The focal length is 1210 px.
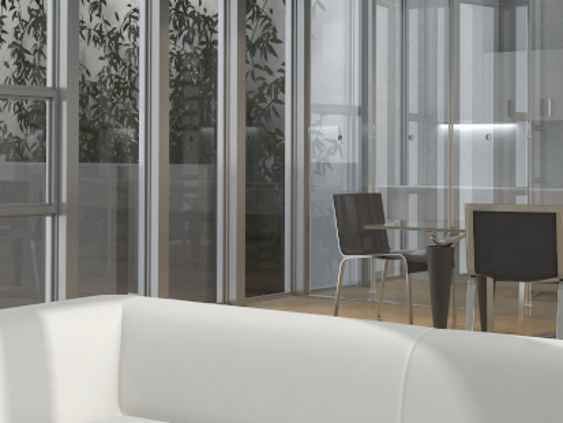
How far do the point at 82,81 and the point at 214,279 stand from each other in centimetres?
206

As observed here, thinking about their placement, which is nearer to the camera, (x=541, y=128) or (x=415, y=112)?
(x=541, y=128)

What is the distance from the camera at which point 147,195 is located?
8743 millimetres

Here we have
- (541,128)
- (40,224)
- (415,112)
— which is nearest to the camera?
(40,224)

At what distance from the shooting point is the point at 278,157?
33.0 ft

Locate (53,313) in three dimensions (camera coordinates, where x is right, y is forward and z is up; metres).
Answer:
(-0.70, 3.74, -0.31)

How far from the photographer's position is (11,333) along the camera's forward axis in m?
3.56

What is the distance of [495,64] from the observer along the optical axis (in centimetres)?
911

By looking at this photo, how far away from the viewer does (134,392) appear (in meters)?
3.80

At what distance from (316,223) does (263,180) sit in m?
0.61

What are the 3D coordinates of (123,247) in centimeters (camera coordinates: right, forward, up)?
(-112, 858, -25)

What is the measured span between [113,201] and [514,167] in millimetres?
2974

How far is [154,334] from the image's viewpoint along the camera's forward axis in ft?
12.4

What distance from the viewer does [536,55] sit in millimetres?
8898

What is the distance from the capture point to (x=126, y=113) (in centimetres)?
855

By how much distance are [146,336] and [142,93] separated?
506cm

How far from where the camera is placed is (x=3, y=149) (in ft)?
25.1

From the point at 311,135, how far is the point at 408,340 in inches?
272

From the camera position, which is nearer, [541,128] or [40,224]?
[40,224]

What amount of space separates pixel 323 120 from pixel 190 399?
21.5ft

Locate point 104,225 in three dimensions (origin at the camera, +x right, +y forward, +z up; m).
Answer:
(-1.24, 8.42, -0.10)

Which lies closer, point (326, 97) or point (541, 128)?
point (541, 128)

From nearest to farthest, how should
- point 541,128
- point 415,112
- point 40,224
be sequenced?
point 40,224 → point 541,128 → point 415,112
